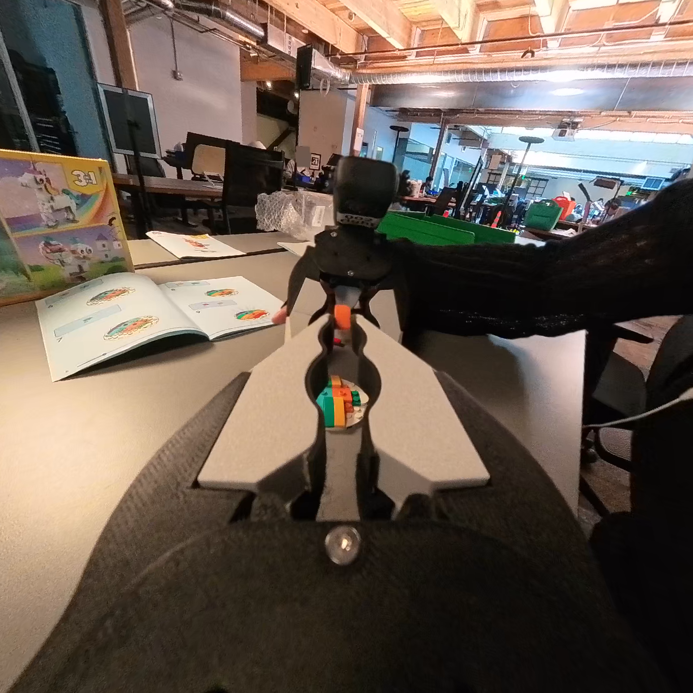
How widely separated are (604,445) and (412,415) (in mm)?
476

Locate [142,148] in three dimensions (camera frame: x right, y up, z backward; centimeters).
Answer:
(-119.2, 115.4, -169.8)

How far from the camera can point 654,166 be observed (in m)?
4.714

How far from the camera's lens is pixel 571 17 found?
4.093m

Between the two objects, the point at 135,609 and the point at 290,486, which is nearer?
the point at 135,609

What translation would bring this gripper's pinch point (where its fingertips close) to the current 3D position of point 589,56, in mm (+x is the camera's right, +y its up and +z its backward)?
(3382, 4019, -3888)

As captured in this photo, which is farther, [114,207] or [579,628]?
[114,207]

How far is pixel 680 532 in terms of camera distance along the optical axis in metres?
0.170

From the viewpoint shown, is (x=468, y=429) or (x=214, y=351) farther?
(x=214, y=351)

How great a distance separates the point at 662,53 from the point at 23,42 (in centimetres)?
823.7

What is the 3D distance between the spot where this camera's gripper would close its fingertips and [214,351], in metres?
0.191

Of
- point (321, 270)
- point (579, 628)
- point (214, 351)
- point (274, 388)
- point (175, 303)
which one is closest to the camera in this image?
point (579, 628)

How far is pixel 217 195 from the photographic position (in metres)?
2.233

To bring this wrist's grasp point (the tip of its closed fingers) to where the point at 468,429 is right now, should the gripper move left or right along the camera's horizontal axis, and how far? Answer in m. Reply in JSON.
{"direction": "right", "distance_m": 0.032}

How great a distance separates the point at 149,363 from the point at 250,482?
249 millimetres

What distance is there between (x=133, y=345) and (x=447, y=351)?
0.325 m

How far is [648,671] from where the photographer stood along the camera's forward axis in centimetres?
4.1

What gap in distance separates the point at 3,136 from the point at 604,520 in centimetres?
359.1

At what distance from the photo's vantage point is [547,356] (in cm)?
38.3

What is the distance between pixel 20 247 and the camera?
0.298 metres

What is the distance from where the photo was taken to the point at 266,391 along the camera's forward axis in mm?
88

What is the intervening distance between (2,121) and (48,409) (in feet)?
10.944

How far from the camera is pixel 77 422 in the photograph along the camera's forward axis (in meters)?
0.195

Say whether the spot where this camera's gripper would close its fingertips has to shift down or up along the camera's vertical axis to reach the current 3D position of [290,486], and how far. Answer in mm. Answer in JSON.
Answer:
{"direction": "down", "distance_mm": 48}

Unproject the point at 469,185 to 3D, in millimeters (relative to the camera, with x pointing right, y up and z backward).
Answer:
(1656, 2178, -3929)

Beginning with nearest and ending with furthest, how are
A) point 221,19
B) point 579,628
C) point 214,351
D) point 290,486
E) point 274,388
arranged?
point 579,628
point 290,486
point 274,388
point 214,351
point 221,19

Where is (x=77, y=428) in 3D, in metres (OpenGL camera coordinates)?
(-0.177, -0.054, -0.191)
